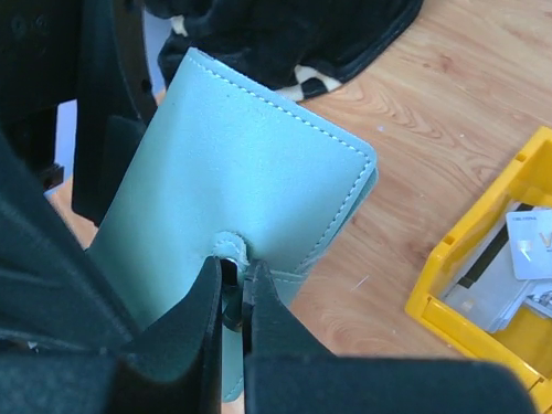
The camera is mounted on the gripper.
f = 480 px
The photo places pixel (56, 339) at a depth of 14.5 cm.
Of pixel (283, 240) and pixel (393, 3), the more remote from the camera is pixel (393, 3).
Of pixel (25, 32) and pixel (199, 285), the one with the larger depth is pixel (25, 32).
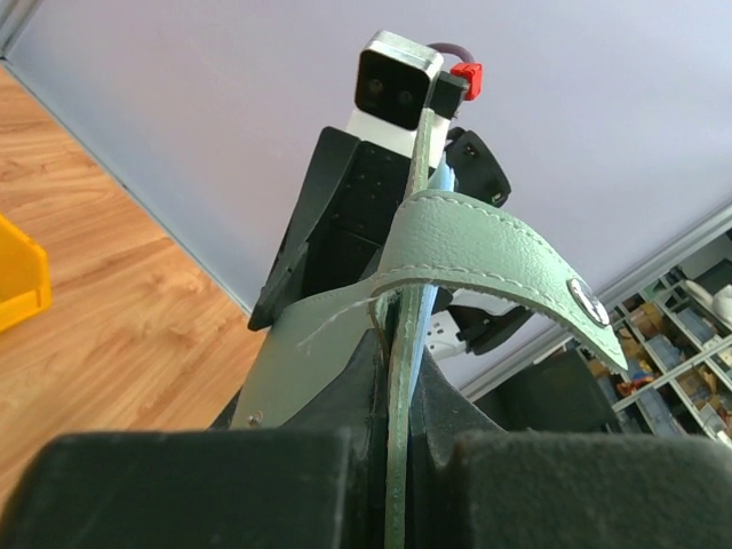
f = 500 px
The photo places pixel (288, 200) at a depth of 89.8 cm.
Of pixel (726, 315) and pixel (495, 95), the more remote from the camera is pixel (726, 315).
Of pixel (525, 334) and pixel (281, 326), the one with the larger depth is pixel (525, 334).
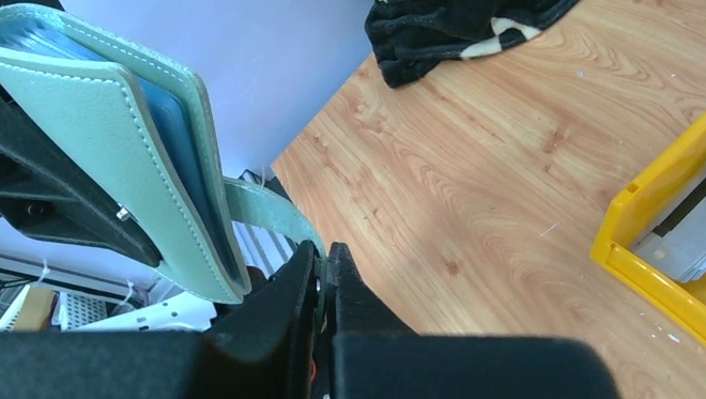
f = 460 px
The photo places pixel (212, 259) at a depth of 14.8 cm.
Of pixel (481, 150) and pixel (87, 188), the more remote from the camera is pixel (481, 150).
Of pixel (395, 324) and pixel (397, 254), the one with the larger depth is pixel (397, 254).
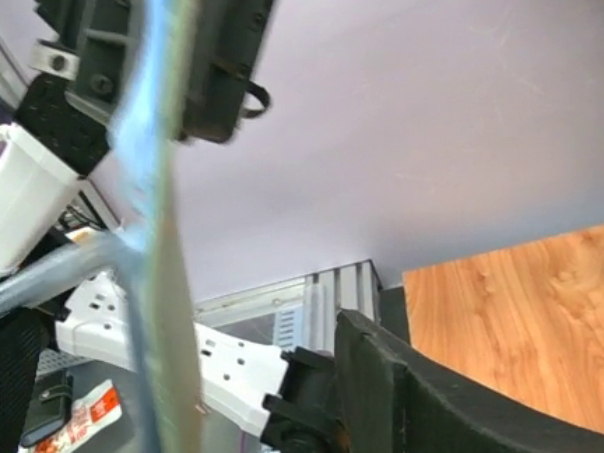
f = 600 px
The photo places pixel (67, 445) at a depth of 72.1 cm.
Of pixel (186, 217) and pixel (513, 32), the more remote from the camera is pixel (186, 217).
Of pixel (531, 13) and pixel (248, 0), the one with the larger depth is pixel (531, 13).
